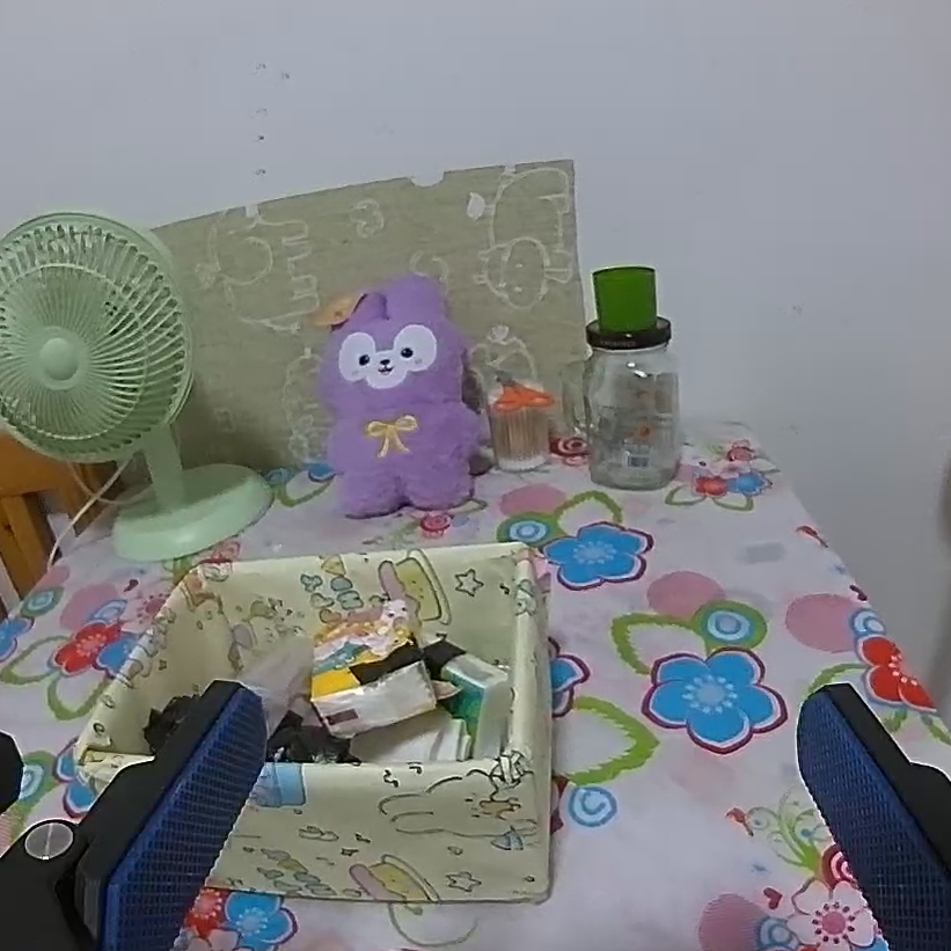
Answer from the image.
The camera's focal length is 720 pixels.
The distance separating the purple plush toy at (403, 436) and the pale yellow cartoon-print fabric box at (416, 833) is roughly 40.0 centimetres.
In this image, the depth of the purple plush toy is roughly 59.8 centimetres.
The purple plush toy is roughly 12.5 centimetres across.
